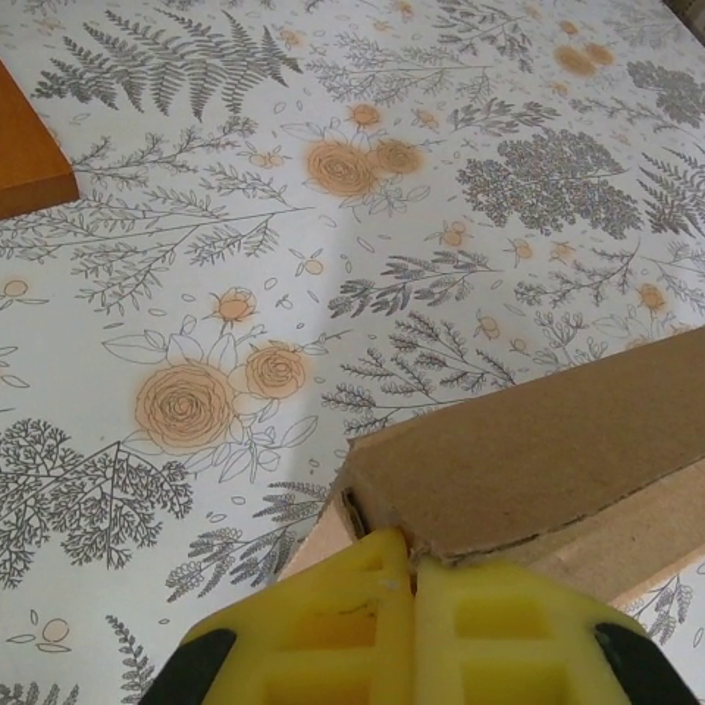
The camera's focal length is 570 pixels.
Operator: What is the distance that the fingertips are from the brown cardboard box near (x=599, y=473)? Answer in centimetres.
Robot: 4
